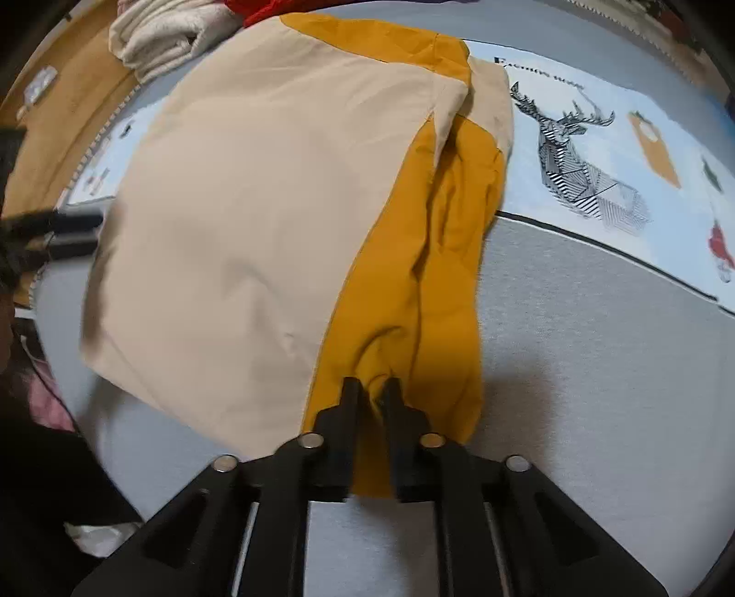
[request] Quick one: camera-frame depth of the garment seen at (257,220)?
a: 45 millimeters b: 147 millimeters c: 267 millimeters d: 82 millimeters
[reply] b
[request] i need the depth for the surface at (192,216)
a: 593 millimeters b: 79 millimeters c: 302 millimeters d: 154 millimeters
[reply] d
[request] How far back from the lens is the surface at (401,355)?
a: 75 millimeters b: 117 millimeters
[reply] b
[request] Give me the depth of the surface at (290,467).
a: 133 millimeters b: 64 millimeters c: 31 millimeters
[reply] b
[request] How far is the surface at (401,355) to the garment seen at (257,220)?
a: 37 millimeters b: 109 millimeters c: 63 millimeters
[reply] b
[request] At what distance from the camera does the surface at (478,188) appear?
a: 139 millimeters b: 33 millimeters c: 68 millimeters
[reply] a
